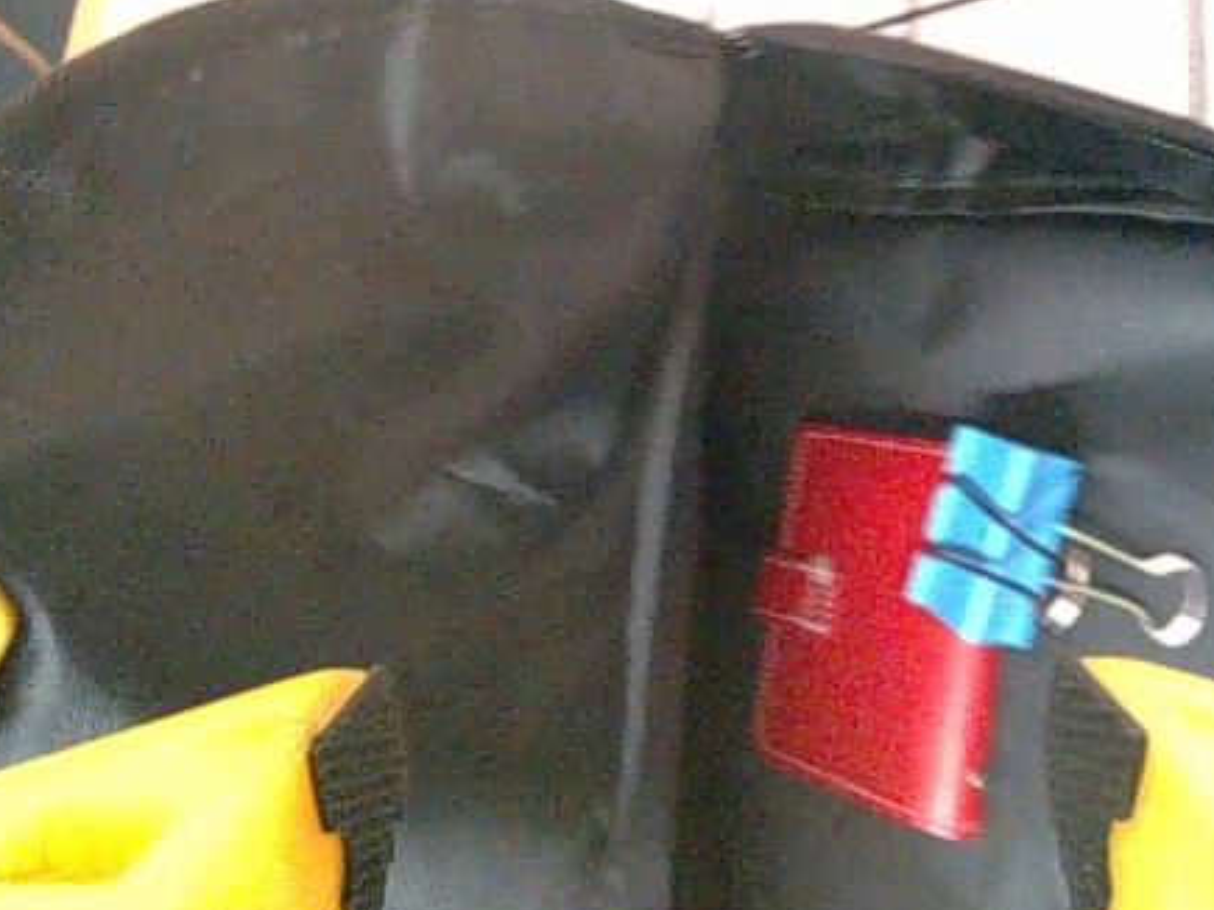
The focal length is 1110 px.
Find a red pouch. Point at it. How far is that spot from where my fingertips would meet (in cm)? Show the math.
Where the fingertips would meet: at (721, 723), depth ≈ 9.3 cm
Red pouch: at (874, 707), depth ≈ 33.0 cm
Ahead = object depth − fingertip depth = 33.0 − 9.3 = 23.7 cm
Right of the fingertips ≈ 5.1 cm
Down from the fingertips ≈ 8.3 cm
Distance = √(ahead² + right² + down²) = √(23.7² + 5.1² + 8.3²) = 25.6 cm
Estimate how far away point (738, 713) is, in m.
0.377
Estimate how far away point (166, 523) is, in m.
0.176
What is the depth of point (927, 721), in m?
0.316
